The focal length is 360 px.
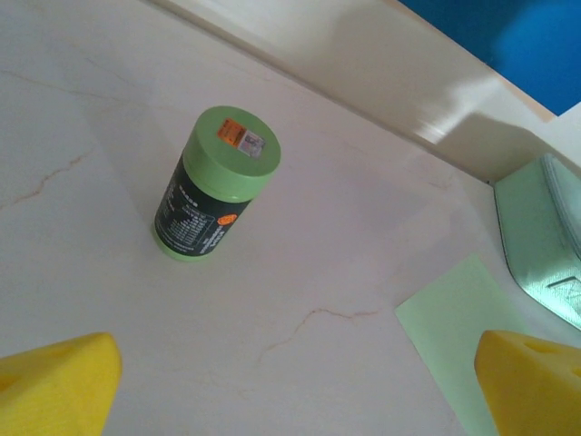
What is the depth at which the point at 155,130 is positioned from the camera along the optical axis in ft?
0.984

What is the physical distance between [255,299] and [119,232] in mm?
107

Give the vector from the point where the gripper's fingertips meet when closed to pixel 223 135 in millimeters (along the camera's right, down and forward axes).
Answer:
(-36, -77, 91)

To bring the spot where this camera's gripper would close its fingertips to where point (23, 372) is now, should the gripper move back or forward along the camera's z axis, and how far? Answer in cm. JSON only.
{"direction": "back", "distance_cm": 2.3}

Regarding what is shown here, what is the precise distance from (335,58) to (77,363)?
18.21 inches

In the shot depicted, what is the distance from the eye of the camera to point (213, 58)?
39.0 cm

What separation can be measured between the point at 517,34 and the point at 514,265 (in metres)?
0.291

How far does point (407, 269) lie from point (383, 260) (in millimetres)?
32

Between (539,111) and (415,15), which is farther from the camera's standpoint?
(539,111)

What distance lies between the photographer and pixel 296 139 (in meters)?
0.391

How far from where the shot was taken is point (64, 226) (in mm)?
225

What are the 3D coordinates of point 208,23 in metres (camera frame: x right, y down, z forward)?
(-0.099, -0.232, 0.423)

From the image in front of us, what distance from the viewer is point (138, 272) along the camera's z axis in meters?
0.234

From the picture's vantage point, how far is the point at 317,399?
0.831ft

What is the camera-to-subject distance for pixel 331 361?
10.83 inches

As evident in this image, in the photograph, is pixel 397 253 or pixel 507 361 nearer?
pixel 507 361

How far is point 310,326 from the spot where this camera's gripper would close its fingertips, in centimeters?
19.5

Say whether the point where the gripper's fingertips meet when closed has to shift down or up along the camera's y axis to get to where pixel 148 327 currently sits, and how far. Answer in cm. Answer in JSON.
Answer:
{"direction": "down", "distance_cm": 3.4}

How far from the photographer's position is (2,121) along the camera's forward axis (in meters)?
0.238

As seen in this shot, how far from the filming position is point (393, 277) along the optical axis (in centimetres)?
35.8

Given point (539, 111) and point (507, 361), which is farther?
point (539, 111)

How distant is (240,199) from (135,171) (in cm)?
12.1

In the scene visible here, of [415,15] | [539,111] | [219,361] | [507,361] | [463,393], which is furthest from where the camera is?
[539,111]

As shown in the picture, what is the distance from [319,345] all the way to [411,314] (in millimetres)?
118

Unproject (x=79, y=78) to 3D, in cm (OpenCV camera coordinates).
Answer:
(-17.2, -11.3, 28.8)

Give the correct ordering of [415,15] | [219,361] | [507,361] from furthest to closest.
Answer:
[415,15], [219,361], [507,361]

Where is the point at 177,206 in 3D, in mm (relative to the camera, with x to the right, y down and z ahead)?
(-67, -6, 210)
